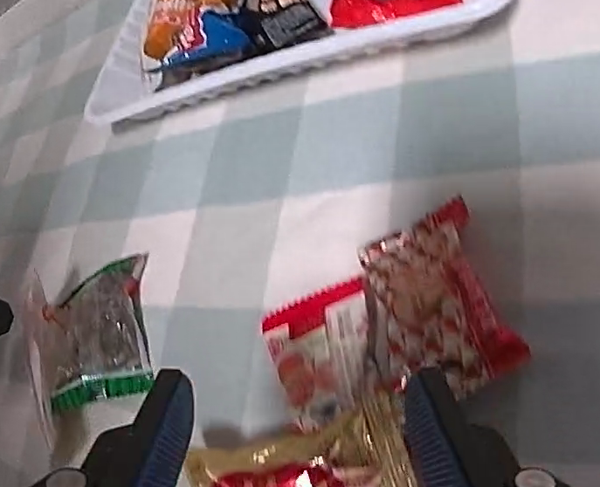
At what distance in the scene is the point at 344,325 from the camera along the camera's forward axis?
0.187 m

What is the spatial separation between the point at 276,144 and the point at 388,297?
0.389 ft

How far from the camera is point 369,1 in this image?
0.831 ft

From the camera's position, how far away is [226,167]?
0.912 ft

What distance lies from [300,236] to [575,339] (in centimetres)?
12.3

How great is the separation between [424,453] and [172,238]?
0.672 ft

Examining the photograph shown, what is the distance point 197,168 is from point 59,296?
12.3 cm

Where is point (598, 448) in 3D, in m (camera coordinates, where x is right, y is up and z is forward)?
(0.093, -0.064, 0.139)

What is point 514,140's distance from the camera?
19.9cm

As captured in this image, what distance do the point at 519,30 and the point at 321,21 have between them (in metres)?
0.103

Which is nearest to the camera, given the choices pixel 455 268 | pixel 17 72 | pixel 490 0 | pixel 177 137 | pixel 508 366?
pixel 508 366

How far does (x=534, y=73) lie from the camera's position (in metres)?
0.205

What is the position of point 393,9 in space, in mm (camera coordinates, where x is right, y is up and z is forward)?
(48, 119, 250)

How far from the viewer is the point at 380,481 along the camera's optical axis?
156 millimetres

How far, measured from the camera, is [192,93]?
280 mm

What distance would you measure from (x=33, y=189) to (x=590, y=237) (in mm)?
391

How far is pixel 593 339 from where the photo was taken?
0.155 metres

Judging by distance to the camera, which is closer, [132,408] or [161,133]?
[132,408]

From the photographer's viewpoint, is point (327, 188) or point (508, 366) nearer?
point (508, 366)

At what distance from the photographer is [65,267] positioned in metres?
0.321

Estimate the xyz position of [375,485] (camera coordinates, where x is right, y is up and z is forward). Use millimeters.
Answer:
(24, -76, 155)

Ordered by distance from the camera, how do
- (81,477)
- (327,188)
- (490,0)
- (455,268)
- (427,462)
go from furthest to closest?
(327,188)
(490,0)
(455,268)
(427,462)
(81,477)

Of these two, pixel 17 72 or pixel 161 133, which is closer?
pixel 161 133
